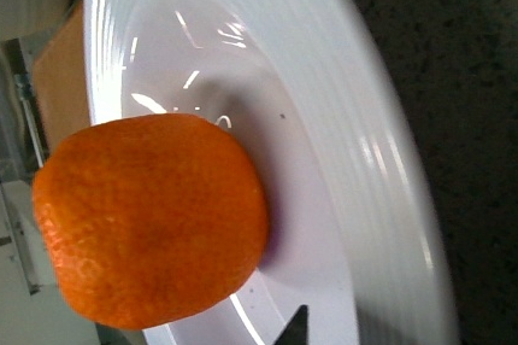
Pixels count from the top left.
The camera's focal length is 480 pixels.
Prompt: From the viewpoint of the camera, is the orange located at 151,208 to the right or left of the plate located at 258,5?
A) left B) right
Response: A

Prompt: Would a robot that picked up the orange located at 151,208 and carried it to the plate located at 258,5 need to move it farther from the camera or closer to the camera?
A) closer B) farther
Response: A

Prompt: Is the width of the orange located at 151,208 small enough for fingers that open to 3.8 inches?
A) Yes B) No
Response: A

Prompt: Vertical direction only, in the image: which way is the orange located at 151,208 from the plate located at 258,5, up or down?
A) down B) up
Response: A

